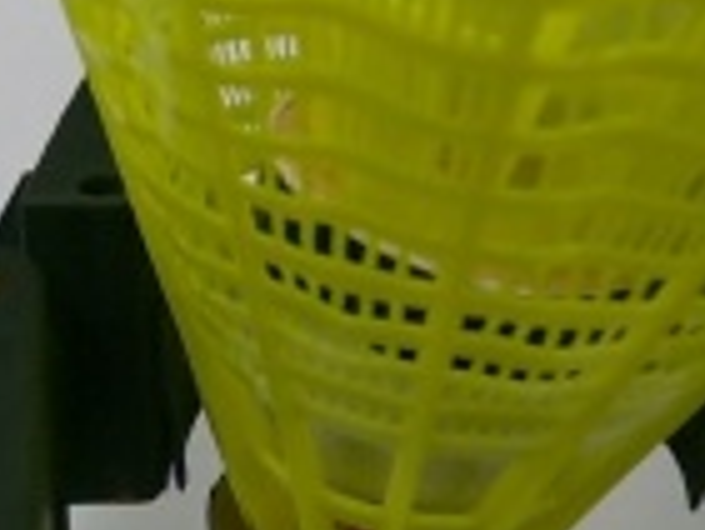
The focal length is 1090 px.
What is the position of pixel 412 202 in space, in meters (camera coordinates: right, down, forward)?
(0.003, -0.004, 0.061)

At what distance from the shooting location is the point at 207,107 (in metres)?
0.061

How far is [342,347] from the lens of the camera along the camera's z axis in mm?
70

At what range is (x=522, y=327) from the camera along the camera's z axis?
0.222 ft

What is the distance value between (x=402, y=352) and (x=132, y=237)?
26mm

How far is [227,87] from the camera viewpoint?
0.199ft

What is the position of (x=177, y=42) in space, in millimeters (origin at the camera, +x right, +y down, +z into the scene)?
(-10, -12, 59)

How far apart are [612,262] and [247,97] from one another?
2.3cm

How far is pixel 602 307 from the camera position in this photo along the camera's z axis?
6.6 centimetres

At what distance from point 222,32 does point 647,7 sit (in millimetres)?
22

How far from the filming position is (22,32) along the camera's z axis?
0.285 metres

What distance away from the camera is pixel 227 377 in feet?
0.255

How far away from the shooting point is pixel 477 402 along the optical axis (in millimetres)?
72

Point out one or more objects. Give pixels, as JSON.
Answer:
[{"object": "mesh skirt", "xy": [522, 57]}]
